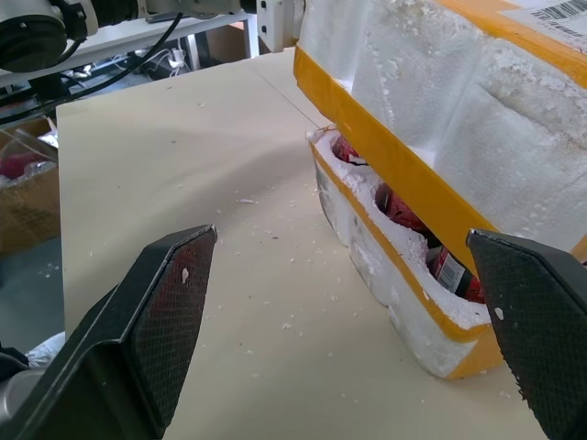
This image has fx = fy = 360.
depth at the surface at (x=339, y=61) (centimetres): 25
the surface at (x=553, y=97) distance from viewpoint (centimetres): 13
the surface at (x=339, y=61) to the surface at (x=414, y=330) dist (centimetres): 21
the surface at (x=414, y=330) distance to camera (centimetres): 28
the surface at (x=65, y=240) z distance from camera (centimetres): 45
